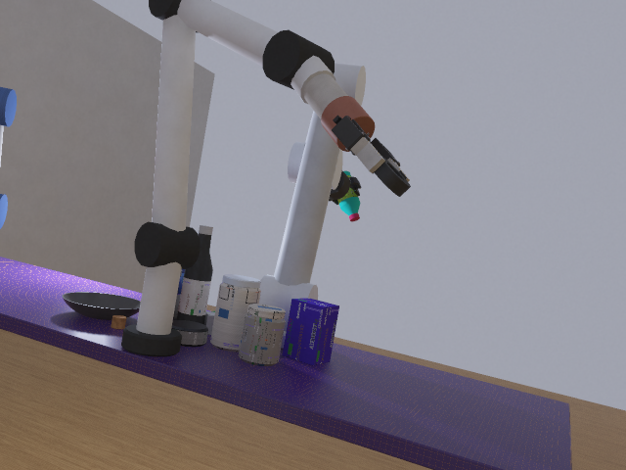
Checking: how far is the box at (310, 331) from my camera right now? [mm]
1185 mm.
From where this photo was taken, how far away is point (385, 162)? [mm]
783 mm.
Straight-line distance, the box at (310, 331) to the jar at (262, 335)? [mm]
123 mm.
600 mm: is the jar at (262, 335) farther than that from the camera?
Yes.
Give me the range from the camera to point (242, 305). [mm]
1172 mm.
